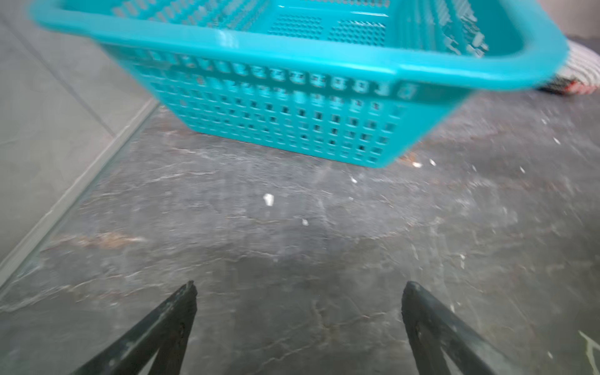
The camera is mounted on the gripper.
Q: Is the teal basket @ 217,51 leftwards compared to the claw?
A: yes
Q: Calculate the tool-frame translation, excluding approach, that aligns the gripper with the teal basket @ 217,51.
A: left 34 millimeters; up 93 millimeters
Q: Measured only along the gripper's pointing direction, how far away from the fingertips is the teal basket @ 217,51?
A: 37 millimeters
